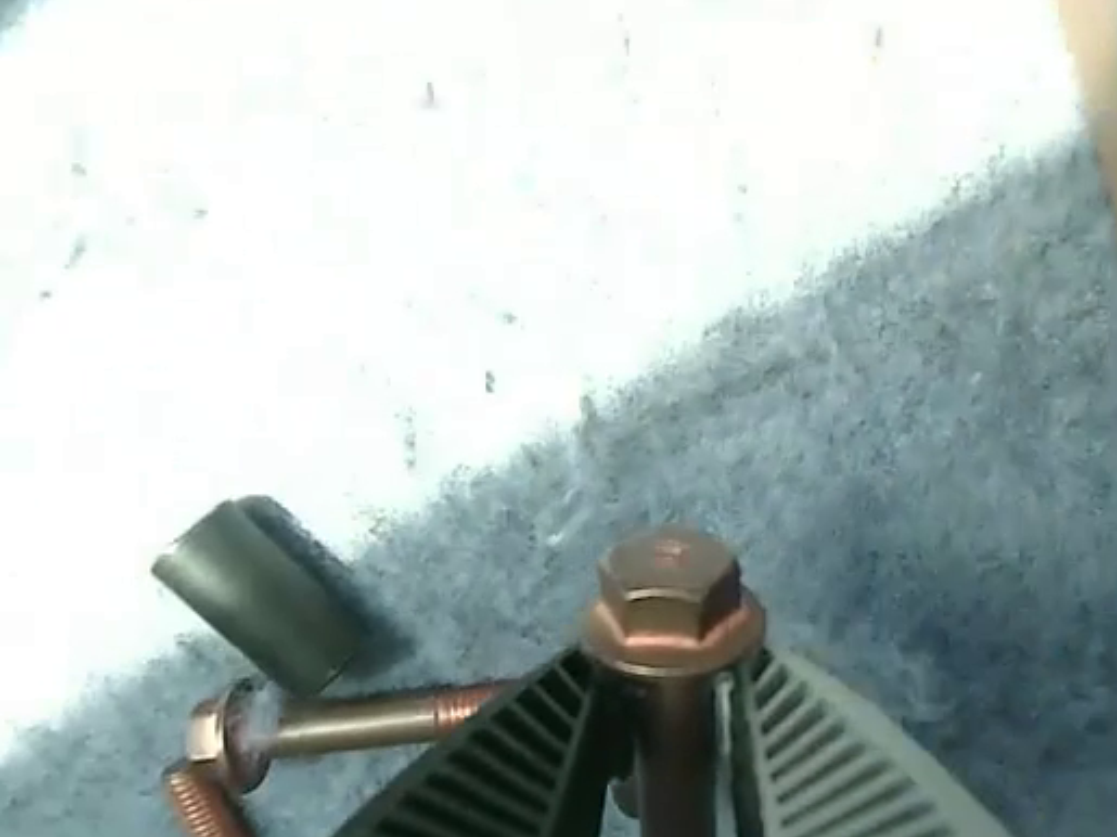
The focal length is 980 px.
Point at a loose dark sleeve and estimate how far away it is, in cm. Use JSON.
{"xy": [261, 588], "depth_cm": 16.4}
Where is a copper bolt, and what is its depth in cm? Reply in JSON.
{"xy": [675, 736], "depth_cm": 11.2}
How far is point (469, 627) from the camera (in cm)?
18.1
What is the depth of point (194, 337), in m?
0.163
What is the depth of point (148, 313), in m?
0.162
